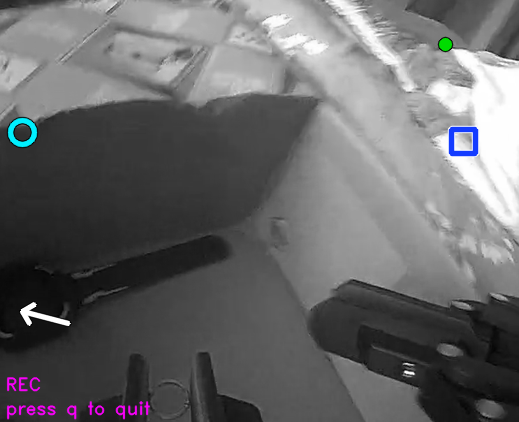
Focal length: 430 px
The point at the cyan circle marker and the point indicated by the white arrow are 9.1 centimeters apart.
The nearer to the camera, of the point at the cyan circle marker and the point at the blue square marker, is the point at the cyan circle marker.
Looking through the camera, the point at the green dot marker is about 73.2 centimeters away.
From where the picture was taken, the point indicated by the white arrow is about 17.9 centimeters away.
